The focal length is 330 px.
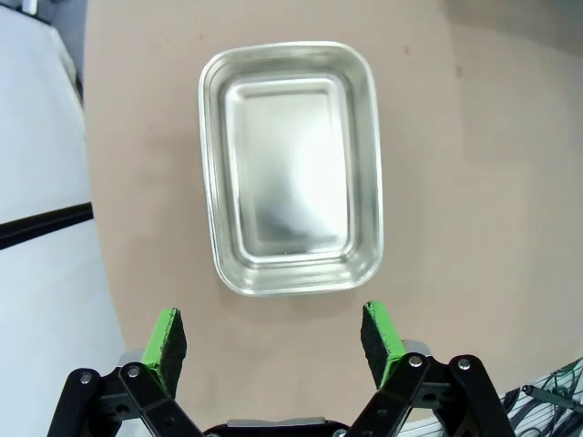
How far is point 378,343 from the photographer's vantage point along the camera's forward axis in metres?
0.12

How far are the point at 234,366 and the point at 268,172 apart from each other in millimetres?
198

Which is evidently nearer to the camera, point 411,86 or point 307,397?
point 411,86

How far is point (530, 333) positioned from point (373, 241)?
27.7cm

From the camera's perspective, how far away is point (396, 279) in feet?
1.00

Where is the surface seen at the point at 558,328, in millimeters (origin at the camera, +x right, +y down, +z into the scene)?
(369, 138, 319)

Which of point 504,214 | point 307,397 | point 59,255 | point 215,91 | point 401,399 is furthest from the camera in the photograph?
point 59,255

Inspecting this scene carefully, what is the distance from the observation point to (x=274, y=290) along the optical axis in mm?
249

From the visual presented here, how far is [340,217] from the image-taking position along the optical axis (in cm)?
29.2

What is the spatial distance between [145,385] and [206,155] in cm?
18.0

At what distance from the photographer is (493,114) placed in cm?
27.6

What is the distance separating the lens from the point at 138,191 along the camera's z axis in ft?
0.94

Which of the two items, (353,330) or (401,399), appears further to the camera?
(353,330)

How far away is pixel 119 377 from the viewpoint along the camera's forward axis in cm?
8.8

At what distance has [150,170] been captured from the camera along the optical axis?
0.934 ft

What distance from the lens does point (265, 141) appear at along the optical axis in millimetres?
281

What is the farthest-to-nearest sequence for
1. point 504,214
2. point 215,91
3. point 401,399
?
point 504,214 → point 215,91 → point 401,399

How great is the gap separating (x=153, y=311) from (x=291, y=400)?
0.17 m

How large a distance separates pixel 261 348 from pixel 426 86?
301mm

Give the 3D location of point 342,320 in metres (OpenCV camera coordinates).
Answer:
(0.056, 0.093, 0.310)

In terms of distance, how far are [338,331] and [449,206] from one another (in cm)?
16.4

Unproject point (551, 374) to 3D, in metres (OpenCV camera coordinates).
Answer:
(0.395, 0.220, 0.336)

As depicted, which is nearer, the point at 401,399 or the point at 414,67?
the point at 401,399
